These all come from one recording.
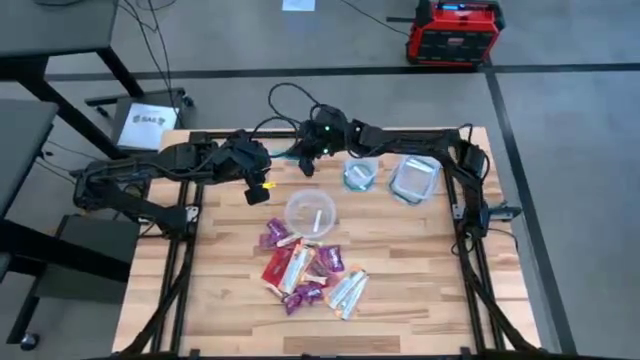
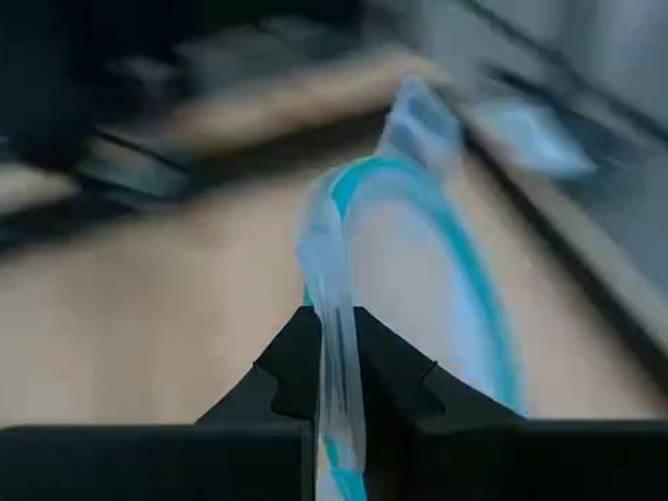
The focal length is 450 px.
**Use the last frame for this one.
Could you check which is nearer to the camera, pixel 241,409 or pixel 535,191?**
Pixel 241,409

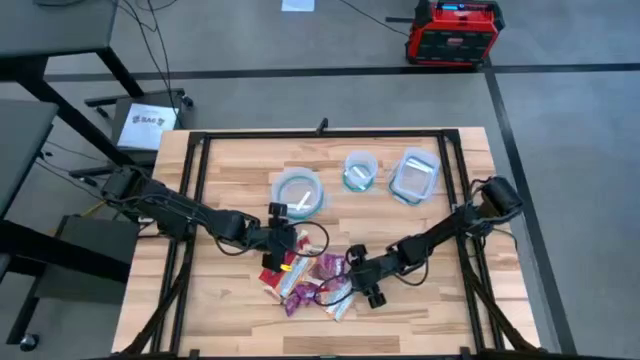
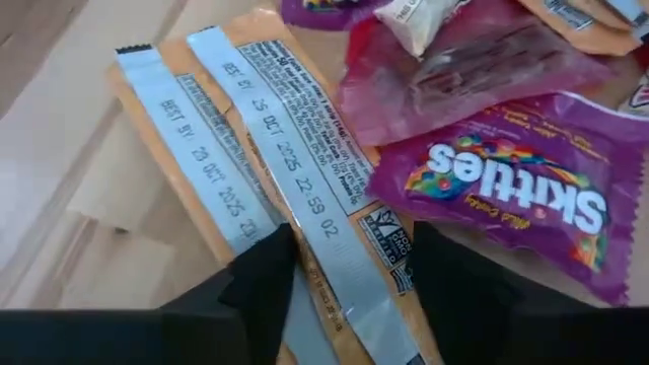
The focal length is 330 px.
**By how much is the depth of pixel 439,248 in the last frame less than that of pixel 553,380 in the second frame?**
21.0 centimeters

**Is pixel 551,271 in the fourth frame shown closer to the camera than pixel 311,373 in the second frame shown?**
No

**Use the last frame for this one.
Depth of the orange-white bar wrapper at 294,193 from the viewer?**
10.3 centimeters

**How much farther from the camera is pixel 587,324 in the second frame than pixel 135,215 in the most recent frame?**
21.2 centimeters

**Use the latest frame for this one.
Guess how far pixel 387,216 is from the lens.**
10.6 centimeters

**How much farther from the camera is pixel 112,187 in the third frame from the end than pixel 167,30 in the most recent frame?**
32.4 centimeters

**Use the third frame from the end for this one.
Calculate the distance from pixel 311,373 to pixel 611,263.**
34.0 centimeters

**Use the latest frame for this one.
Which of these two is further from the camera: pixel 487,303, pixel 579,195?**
Pixel 579,195

